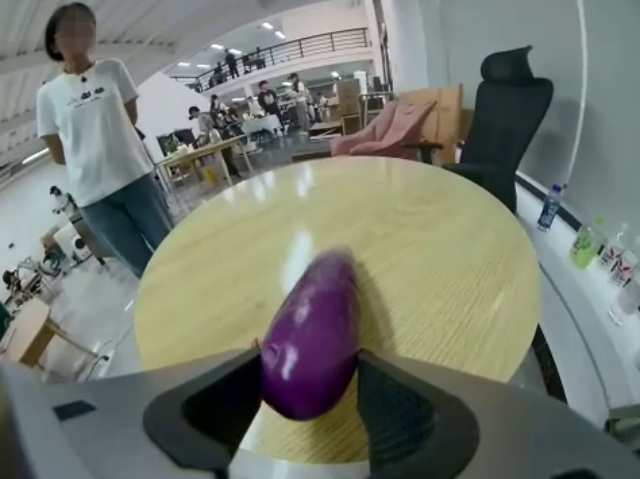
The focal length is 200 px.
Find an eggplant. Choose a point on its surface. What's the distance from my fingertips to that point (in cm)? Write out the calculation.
Where the fingertips would meet: at (300, 350), depth ~ 10.7 cm
Eggplant: at (309, 347), depth ~ 8.5 cm
Ahead = object depth - fingertip depth = 8.5 - 10.7 = -2.2 cm
Right of the fingertips ~ 0.6 cm
Down from the fingertips ~ -1.2 cm
Distance = sqrt(ahead**2 + right**2 + down**2) = sqrt((-2.2)**2 + 0.6**2 + (-1.2)**2) = 2.6 cm
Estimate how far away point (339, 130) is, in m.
3.625
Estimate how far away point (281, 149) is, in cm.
399.3
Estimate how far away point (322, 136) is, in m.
3.739
